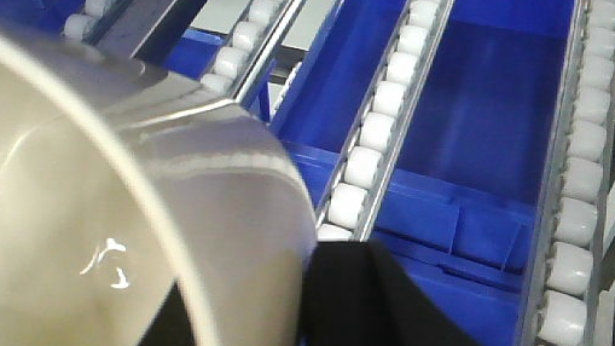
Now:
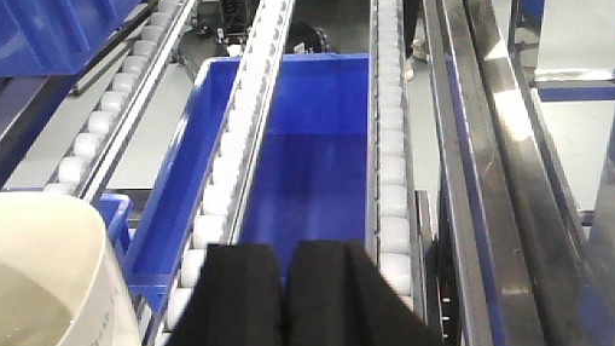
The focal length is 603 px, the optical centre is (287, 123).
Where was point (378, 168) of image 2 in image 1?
[575, 99]
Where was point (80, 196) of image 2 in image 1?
[252, 64]
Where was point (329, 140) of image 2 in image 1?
[492, 34]
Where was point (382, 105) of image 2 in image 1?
[592, 24]
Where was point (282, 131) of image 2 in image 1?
hidden
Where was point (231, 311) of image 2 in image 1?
on the gripper
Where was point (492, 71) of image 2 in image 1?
out of view
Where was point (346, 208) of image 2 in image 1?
[497, 112]
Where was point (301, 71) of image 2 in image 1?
out of view
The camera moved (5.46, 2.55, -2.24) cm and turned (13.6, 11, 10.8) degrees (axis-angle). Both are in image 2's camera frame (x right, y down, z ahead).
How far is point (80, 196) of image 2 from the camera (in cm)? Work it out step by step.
Same point in image 1: (252, 64)
Lens distortion: small
Corrected for the turn = (252, 64) rotated by (-13.6, -11, -10.8) degrees = (135, 227)
Parallax in x = 135 - 80 = 55 px
Pixels from centre = 135 - 287 = -152 px
Depth = (focal length * move right - pixels from centre * move ahead) / parallax = (603 * 5.46 - (-152) * (-2.24)) / 55 = (3292.38 - 340.48) / 55 = 2951.9 / 55 = 53.7 cm
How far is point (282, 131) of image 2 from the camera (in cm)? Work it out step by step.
Same point in image 1: hidden, so can't triangulate
Estimated depth: about 108.8 cm
